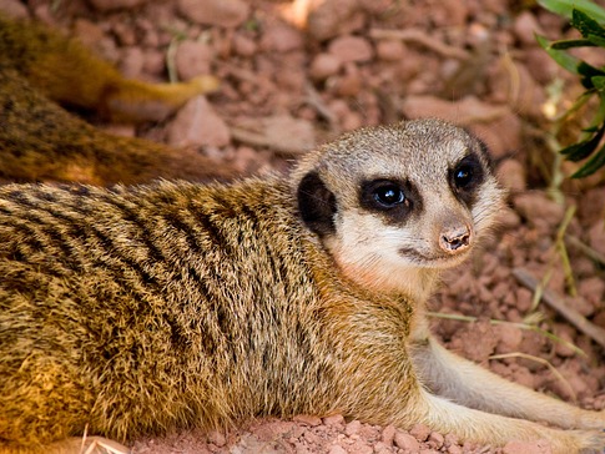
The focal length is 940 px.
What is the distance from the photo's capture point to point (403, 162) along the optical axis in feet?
9.62

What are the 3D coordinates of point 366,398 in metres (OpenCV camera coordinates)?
(0.20, 0.55, 3.00)

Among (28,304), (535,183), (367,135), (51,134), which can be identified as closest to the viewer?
(28,304)

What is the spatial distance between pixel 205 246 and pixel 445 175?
0.79 metres

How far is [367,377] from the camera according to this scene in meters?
2.99

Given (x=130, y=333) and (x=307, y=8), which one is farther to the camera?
(x=307, y=8)

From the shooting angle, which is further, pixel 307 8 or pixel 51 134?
pixel 307 8

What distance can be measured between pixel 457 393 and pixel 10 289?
1672 mm

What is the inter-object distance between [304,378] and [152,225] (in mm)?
687

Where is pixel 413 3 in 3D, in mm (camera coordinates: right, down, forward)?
(584, -1178, 4904)

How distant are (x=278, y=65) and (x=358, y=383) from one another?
7.11 feet

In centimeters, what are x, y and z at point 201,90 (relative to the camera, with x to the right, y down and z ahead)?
(-48, -64, 443)

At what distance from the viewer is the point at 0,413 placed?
253 centimetres

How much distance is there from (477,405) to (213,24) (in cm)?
237

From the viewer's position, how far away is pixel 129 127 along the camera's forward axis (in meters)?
4.31

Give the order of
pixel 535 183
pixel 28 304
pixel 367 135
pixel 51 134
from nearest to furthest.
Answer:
1. pixel 28 304
2. pixel 367 135
3. pixel 51 134
4. pixel 535 183

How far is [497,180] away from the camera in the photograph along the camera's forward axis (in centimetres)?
322

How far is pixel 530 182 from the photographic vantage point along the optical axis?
14.7 feet

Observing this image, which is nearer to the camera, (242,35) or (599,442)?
(599,442)

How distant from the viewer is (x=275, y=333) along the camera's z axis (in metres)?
2.99

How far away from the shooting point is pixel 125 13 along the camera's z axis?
4.66 meters

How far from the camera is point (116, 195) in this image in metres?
3.02

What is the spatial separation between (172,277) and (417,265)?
74cm
